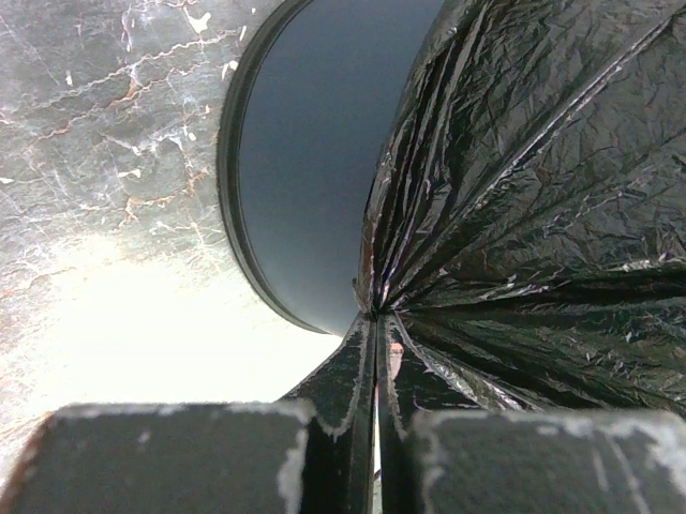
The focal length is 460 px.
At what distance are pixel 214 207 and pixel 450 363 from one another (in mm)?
162

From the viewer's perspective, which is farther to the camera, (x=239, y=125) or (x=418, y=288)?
(x=239, y=125)

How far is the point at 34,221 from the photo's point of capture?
193 mm

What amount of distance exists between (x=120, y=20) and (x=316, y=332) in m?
0.20

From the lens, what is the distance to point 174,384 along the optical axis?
0.822 feet

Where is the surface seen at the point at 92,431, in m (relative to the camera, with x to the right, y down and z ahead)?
(-0.017, 0.012, 0.034)

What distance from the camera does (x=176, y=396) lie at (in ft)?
0.83

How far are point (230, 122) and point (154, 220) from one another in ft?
0.20

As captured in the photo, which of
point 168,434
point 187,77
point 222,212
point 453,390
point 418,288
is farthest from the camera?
point 222,212

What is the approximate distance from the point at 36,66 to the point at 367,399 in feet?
0.60

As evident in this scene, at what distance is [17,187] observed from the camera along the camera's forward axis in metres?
0.19

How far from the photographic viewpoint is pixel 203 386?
0.864 feet

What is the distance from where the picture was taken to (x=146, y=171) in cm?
21.8

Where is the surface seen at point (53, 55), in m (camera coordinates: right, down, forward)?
(-0.110, -0.077, 0.185)

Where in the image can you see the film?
[617,214]

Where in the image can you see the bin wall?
(317, 182)

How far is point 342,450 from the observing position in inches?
1.76

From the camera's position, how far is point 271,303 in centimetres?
27.6

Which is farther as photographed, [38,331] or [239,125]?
[239,125]
